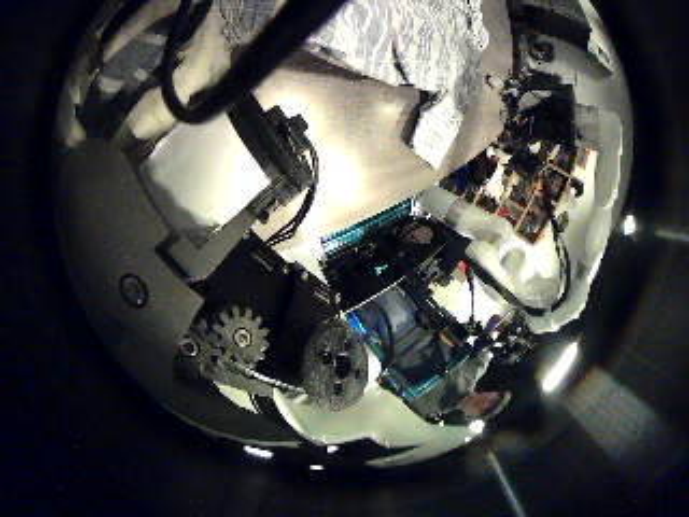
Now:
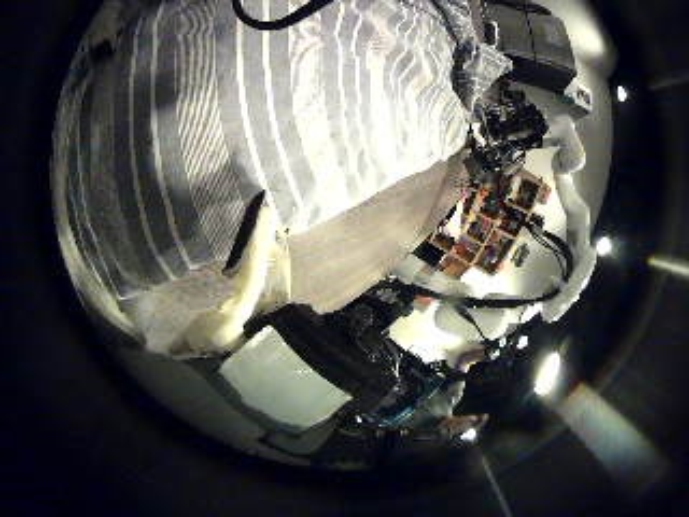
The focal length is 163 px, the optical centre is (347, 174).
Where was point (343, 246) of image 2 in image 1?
[362, 124]
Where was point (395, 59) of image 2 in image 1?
out of view
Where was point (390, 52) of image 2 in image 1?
out of view
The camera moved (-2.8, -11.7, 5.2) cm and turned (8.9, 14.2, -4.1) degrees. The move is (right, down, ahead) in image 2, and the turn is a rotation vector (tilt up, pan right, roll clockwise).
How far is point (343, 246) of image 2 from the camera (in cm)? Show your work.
Same point in image 1: (362, 124)
Lens distortion: small
With the camera's turn undone = (362, 124) rotated by (-8.9, -14.2, 4.1) degrees = (324, 150)
Shift in y = 150 - 246 = -96 px
Pixels from centre = 150 - 174 = -24 px
Depth = (focal length × move down - pixels from centre × move ahead) / shift = (163 × (-11.7) - (-24) × 5.2) / (-96) = (-1907.1 - (-124.8)) / (-96) = -1782.3 / (-96) = 18.6 cm
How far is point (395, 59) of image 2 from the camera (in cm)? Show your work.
Same point in image 1: out of view, so can't triangulate
Depth ≈ 11.9 cm
